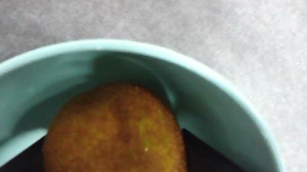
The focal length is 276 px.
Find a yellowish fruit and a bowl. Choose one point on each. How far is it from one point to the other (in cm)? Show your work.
Yellowish fruit: pixel (114, 150), depth: about 8.7 cm
Bowl: pixel (102, 56), depth: about 10.3 cm
Gap across the image: about 3.1 cm
Depth gap = 10.3 - 8.7 = 1.6 cm
Total distance = sqrt(gap across the image^2 + depth gap^2) = sqrt(3.1^2 + 1.6^2) = 3.5 cm
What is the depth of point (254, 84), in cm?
14.0
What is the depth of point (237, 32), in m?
0.135
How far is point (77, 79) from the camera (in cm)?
10.9
